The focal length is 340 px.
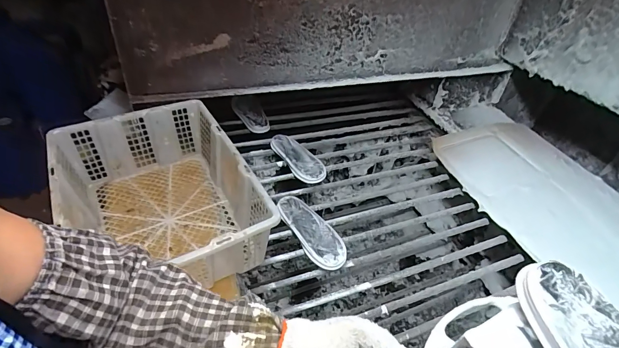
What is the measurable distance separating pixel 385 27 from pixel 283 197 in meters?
0.61

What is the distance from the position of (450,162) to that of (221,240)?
876 mm

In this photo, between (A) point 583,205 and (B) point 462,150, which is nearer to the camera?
(A) point 583,205

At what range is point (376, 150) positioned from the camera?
127.8 cm

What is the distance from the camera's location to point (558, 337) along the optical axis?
292mm

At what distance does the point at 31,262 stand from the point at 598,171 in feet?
6.30

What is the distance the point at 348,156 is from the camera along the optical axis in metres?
1.25

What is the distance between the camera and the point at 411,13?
102.3 centimetres

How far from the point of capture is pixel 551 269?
1.092 feet

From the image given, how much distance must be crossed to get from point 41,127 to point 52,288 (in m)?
1.68

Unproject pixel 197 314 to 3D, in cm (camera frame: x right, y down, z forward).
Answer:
(-11.6, 14.6, 35.2)

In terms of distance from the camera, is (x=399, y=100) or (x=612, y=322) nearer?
(x=612, y=322)

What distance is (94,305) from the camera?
0.976ft

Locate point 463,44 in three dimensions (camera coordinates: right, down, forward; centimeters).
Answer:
(55.5, -46.6, 122.0)

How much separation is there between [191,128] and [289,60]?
1.121ft

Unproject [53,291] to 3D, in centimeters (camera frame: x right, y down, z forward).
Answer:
(-20.6, 9.4, 27.2)

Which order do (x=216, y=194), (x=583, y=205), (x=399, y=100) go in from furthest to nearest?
(x=399, y=100) → (x=583, y=205) → (x=216, y=194)

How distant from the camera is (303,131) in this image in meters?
1.26

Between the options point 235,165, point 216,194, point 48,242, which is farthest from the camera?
point 216,194

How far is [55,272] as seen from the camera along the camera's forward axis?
0.894 feet

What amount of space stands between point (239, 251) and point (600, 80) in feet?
3.89

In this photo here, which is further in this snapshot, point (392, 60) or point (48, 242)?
point (392, 60)

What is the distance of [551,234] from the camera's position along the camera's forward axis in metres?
0.92
